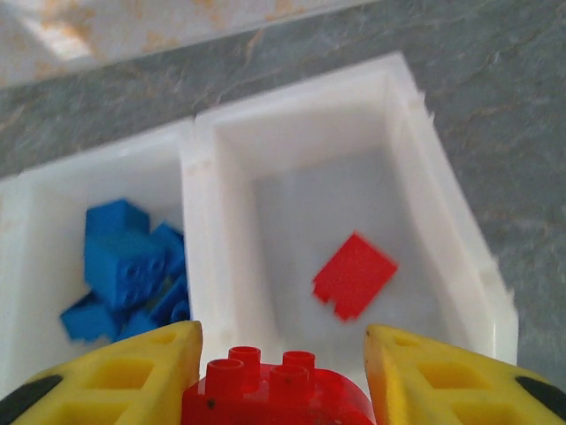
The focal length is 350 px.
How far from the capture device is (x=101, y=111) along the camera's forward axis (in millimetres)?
338

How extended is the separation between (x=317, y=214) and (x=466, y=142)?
116 millimetres

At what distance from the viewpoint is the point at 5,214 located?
208 mm

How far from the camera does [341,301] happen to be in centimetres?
19.5

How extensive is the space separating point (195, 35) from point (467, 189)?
0.298 metres

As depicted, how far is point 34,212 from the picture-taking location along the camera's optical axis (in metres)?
0.207

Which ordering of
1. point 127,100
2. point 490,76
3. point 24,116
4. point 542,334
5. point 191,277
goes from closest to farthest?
point 191,277
point 542,334
point 490,76
point 127,100
point 24,116

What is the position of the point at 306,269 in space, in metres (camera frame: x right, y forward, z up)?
(0.013, 0.231, -0.040)

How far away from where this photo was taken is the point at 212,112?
0.198 meters

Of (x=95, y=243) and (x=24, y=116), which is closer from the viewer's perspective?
(x=95, y=243)

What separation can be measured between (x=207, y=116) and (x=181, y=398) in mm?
159

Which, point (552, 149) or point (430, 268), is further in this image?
point (552, 149)

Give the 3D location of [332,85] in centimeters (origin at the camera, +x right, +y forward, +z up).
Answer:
(2.5, 18.7, 6.7)

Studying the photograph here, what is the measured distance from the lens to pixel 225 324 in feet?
0.498

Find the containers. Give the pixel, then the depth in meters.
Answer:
[188,204], 0.180 meters

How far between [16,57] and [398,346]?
0.488 m

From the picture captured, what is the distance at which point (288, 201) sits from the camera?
9.87 inches

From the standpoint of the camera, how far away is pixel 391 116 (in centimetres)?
20.0
